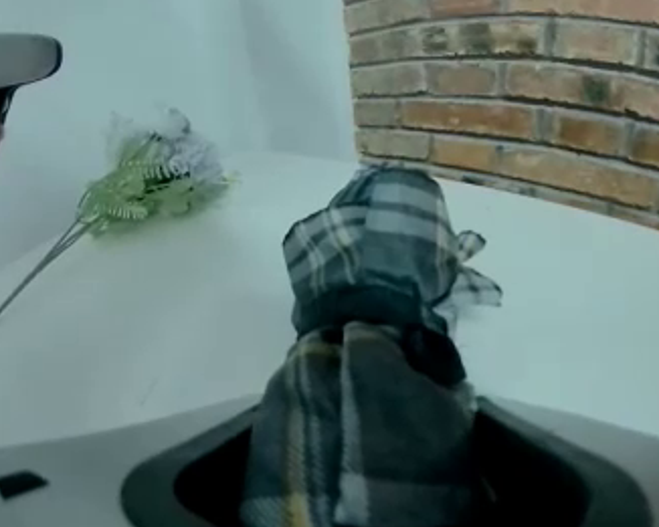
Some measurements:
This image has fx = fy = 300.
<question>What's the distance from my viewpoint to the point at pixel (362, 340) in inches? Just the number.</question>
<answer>4</answer>
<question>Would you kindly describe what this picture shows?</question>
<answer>A dark plaid fabric item is at the gripper in front of a white surface, with a bunch of pale flowers and green leaves to the left and a brick-patterned surface at the upper right.</answer>
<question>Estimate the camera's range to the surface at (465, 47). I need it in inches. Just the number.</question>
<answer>14</answer>
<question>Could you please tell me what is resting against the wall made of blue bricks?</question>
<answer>The bricks in the photo are actually orange-brown and tan rather than blue, and nothing is clearly resting against them.</answer>
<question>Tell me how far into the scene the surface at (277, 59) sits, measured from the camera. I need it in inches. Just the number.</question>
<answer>17</answer>
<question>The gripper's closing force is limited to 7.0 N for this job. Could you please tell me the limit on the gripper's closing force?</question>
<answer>7.0 N</answer>
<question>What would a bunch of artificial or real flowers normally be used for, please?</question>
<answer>Flowers like these are normally used for decoration or given as a gift.</answer>
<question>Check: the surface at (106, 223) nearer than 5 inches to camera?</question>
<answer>nope</answer>
